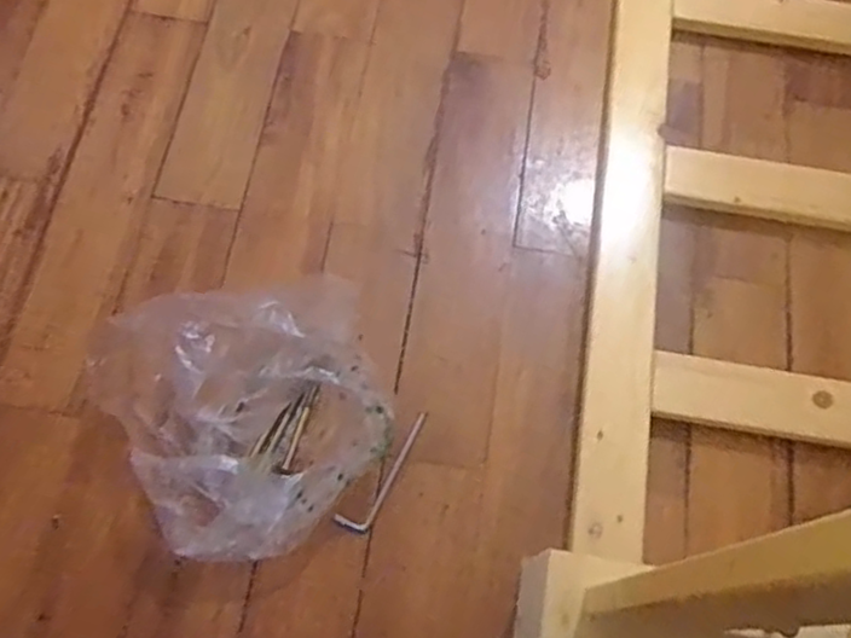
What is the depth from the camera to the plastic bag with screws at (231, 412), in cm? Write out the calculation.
Edges: (91, 399), (388, 399)
Actual span parallel to the image plane ~ 24.4 cm
Apparent span = 388 - 91 = 297 px
Focal length ~ 820 px
Depth = focal length * actual span / apparent span = 820 * 24.4 / 297 = 67.4 cm
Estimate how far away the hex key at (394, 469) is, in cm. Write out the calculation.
Edges: (427, 416), (335, 524)
Actual span parallel to the image plane ~ 12.5 cm
Apparent span = sqrt((427 - 335)**2 + (524 - 416)**2) = 142 px
Depth = focal length * actual span / apparent span = 820 * 12.5 / 142 = 72.2 cm
